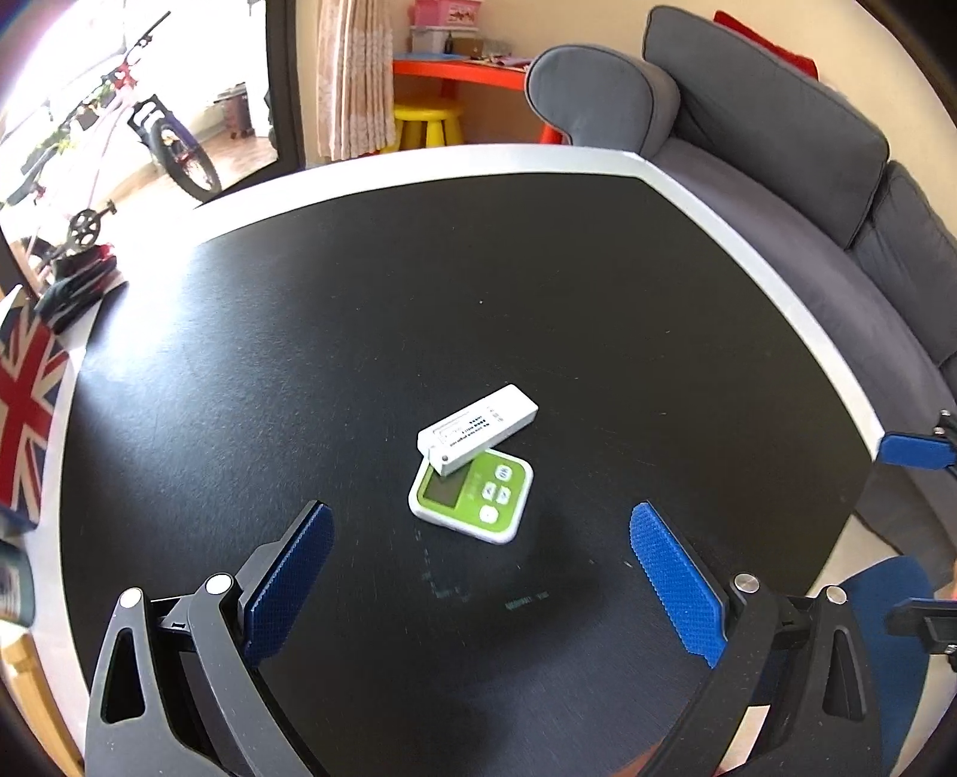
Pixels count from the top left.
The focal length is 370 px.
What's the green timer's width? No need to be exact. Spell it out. forty-seven millimetres
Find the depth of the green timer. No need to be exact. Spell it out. one hundred fifty millimetres
